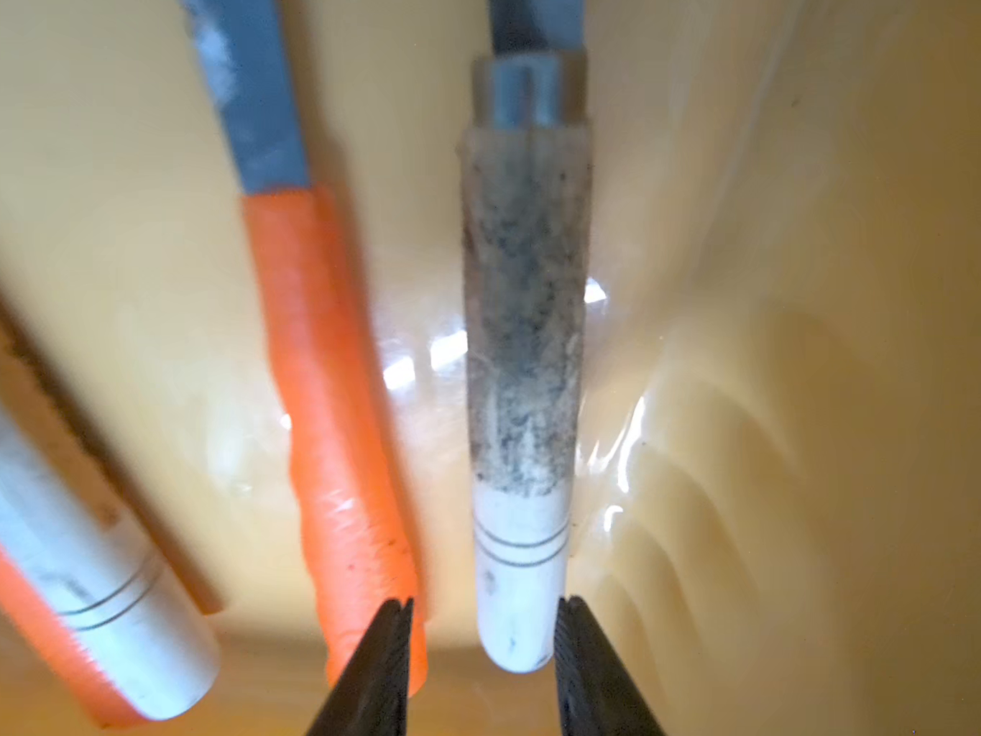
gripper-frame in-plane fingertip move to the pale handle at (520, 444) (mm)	right: 8 and up: 30
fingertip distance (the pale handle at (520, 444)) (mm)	34
